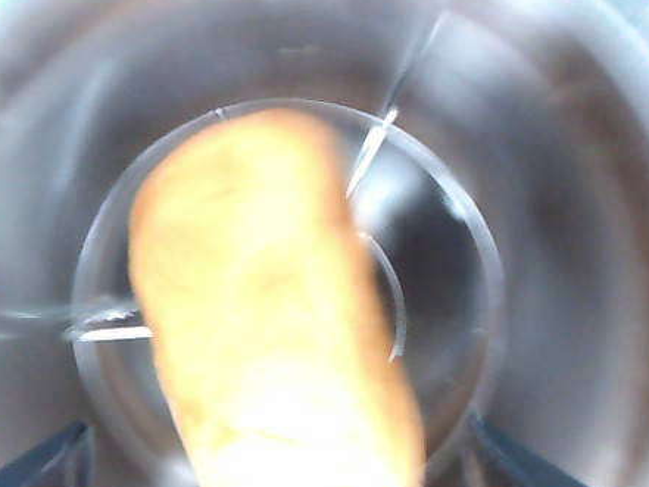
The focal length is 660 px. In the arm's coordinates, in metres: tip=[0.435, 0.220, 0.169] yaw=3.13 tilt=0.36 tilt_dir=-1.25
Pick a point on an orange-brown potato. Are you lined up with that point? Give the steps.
Orange-brown potato: pixel (268, 327)
Spot straight below the gripper: (284, 435)
Offset right in the image ≈ -0.003 m
Offset up in the image ≈ 0.021 m
Image right, in the arm's axes = (cos(yaw), sin(yaw)) = (cos(3.13), sin(3.13)) = (-1.000, 0.012)
Image up, in the arm's axes = (-sin(yaw), cos(yaw)) = (-0.012, -1.000)
Move = offset right × image right + offset up × image up = -0.003 × (-1.000, 0.012) + 0.021 × (-0.012, -1.000) = (0.003, -0.021) m
New position = tip + move = (0.435, 0.220) + (0.003, -0.021) = (0.438, 0.199) m
Distance to move = √(0.003² + (-0.021)²) = 0.021 m
Lined up (within 0.02 m)? 0.021 ≥ 0.02, so no
